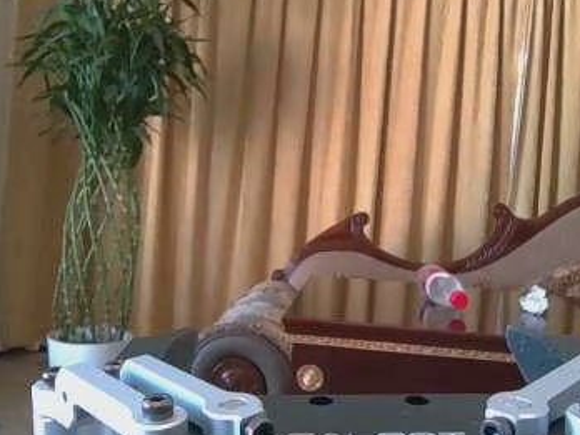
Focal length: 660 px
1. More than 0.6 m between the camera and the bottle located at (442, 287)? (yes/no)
yes
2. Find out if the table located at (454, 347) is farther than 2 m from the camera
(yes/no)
no
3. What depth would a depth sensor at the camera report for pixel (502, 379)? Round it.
1.0 m
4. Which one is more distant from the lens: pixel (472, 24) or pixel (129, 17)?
pixel (472, 24)
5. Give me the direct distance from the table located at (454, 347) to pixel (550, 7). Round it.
2.5 m
